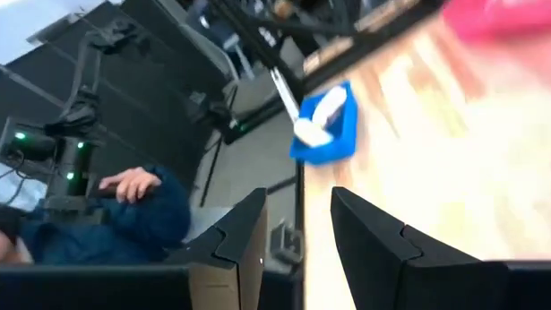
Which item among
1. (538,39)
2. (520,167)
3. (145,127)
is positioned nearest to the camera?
(520,167)

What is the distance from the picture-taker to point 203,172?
3082mm

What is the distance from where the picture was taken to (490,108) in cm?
38.8

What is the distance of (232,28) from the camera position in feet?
2.153

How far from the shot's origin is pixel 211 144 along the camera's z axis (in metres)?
3.375

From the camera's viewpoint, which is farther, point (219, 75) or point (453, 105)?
point (219, 75)

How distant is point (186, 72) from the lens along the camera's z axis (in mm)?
3458

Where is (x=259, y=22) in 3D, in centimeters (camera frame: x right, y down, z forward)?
(-3.6, -29.4, 65.1)

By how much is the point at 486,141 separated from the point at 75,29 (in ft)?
10.094

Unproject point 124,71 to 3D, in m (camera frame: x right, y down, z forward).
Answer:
(-1.500, -0.835, 2.908)

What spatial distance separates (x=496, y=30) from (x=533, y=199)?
0.913ft

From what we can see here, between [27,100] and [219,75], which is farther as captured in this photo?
[219,75]

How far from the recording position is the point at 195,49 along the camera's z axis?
367.7 centimetres

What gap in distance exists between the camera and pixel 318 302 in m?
0.386

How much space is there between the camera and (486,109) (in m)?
0.392

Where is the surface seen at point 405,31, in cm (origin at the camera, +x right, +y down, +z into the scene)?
(27.9, -26.4, 62.3)

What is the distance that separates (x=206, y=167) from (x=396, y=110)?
2.775 metres

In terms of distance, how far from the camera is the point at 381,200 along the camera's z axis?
0.418 metres

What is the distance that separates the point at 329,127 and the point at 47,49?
8.770 ft

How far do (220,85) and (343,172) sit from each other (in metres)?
3.561

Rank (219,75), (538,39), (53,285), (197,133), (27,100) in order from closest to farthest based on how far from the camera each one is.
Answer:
(53,285) → (538,39) → (27,100) → (197,133) → (219,75)

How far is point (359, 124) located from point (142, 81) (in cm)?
296.6

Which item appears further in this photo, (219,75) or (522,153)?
(219,75)
